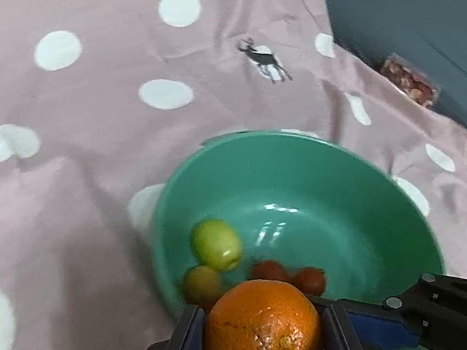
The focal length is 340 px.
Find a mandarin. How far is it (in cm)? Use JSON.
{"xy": [263, 327], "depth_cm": 10.2}
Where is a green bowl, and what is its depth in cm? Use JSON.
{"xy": [303, 201], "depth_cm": 31.1}
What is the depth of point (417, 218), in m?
0.255
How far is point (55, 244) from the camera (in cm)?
22.2
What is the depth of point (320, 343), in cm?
11.0
